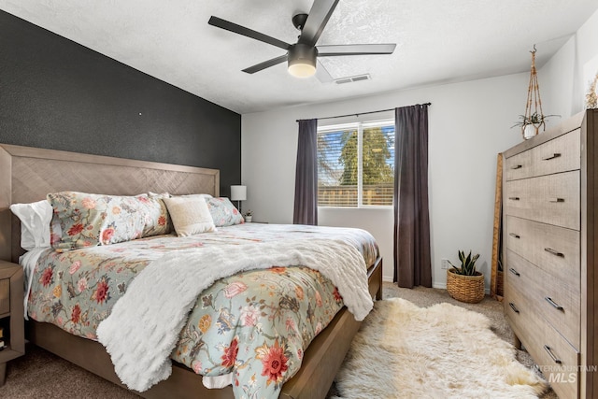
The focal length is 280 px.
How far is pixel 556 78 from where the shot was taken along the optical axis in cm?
264

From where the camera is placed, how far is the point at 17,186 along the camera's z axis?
204 centimetres

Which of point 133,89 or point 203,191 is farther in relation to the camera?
point 203,191

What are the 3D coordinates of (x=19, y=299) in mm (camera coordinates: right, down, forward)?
(-1723, 616, 1705)

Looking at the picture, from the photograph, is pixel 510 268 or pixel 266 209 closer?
pixel 510 268

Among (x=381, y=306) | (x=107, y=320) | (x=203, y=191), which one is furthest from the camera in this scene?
(x=203, y=191)

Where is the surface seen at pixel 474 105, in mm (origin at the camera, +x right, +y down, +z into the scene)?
(2037, -1098, 3221)

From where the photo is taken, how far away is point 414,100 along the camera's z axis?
3482mm

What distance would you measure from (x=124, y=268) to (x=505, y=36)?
3.27 m

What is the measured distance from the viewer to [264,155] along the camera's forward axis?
176 inches

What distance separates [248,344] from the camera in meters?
0.99

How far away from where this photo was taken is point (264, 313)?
102cm

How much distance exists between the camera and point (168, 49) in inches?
99.8

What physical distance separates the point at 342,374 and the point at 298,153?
2.98 m

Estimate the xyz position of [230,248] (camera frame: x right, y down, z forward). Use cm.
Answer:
(-41, 29, 167)

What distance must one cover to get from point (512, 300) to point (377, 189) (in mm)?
2011

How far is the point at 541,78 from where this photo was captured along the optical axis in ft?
9.51

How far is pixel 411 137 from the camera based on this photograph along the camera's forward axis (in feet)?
11.2

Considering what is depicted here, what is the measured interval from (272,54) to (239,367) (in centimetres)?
260

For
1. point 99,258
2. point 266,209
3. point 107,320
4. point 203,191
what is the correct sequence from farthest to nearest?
point 266,209
point 203,191
point 99,258
point 107,320

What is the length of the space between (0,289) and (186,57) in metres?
2.28

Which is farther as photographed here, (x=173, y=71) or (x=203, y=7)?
(x=173, y=71)

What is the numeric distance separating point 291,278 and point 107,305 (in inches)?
37.3
